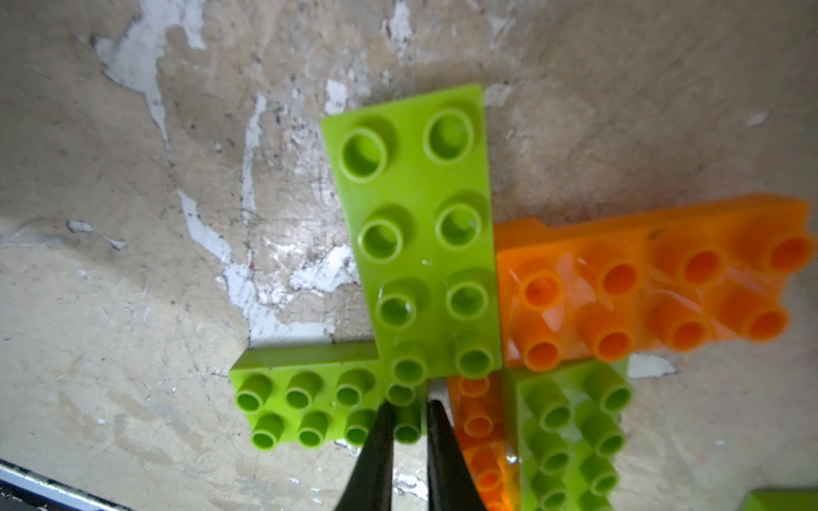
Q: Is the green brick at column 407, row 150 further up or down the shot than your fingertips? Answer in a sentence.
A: In the shot, the green brick at column 407, row 150 appears further up.
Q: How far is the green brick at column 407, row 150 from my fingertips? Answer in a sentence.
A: The straight-line distance between the gripper tips and the green brick at column 407, row 150 is 3.1in.
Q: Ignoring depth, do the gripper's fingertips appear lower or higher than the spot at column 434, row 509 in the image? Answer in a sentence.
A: In the image, the gripper's fingertips appear higher than the spot at column 434, row 509.
